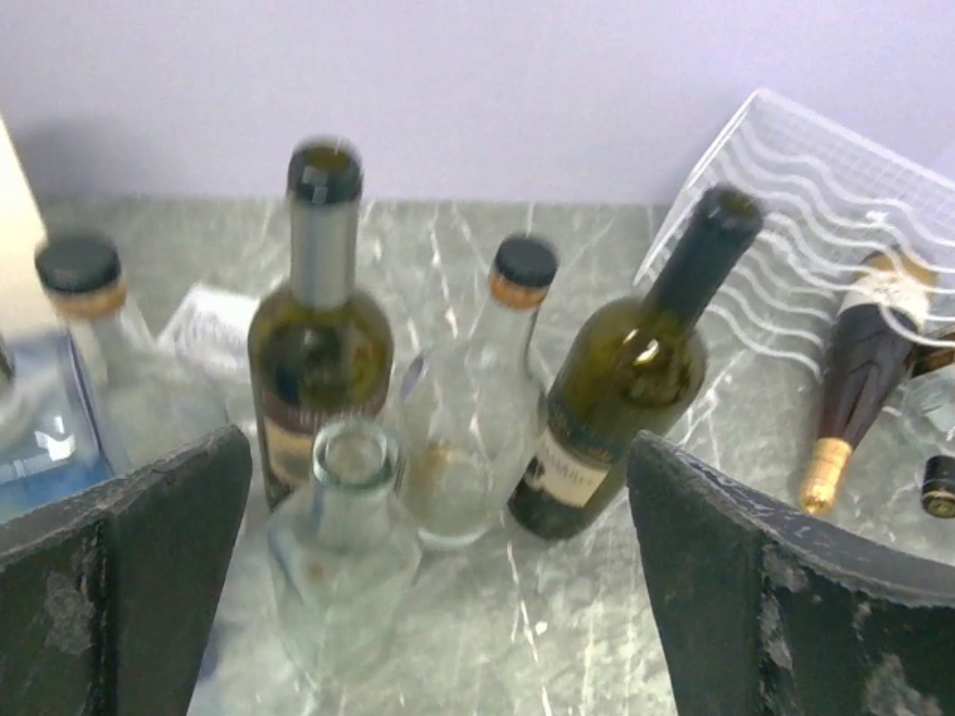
**Question:** To guide a person at the camera from the bottle at (634, 369) to the black stopper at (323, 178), do I say go right or left?
**Answer:** left

**Question:** If a cursor moved straight across the picture from right to left, would it pass the bottle at (634, 369) before the black stopper?
**Answer:** yes

